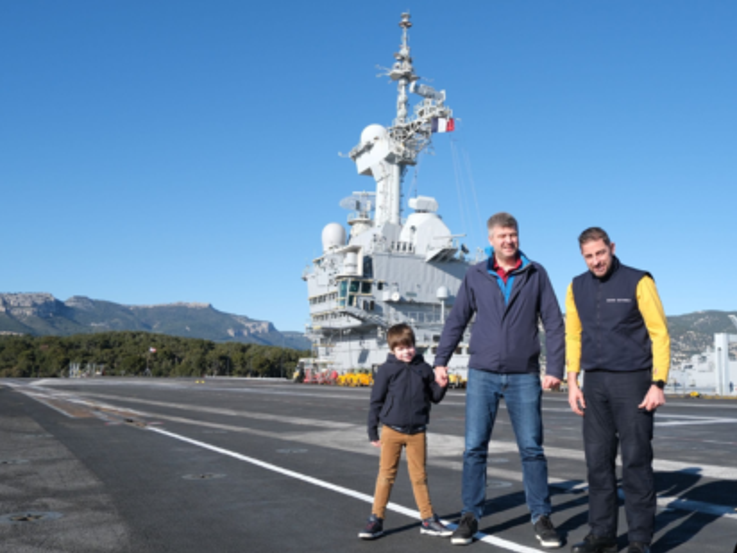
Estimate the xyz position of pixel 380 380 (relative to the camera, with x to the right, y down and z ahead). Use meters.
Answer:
(0.09, 0.76, 4.82)

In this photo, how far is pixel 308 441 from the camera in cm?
1133

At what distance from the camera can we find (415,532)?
4.76 metres

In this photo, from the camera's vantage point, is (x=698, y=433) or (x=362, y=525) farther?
(x=698, y=433)

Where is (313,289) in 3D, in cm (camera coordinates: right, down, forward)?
(-536, 126, 6679)

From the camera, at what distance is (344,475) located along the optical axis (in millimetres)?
7513

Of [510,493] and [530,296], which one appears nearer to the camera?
[530,296]

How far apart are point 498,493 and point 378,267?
1970 inches

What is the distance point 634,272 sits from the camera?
4.36 metres

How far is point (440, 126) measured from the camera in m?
61.1

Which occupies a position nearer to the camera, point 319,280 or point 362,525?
point 362,525

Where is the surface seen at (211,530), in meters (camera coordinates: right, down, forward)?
(-1.14, 1.87, 4.97)

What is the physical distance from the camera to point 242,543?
15.0 ft

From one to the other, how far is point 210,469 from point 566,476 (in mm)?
4210

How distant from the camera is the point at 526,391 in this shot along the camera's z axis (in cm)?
471

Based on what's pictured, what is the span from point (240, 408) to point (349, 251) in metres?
38.7

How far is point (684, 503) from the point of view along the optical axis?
5494mm

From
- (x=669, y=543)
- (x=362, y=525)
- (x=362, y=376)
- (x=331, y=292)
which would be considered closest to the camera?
(x=669, y=543)

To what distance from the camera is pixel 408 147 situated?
62991 millimetres

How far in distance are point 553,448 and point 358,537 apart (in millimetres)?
6304

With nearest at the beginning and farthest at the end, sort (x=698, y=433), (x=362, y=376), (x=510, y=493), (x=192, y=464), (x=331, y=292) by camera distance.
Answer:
(x=510, y=493)
(x=192, y=464)
(x=698, y=433)
(x=362, y=376)
(x=331, y=292)

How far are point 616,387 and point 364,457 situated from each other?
216 inches

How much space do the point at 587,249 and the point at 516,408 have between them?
1280 mm
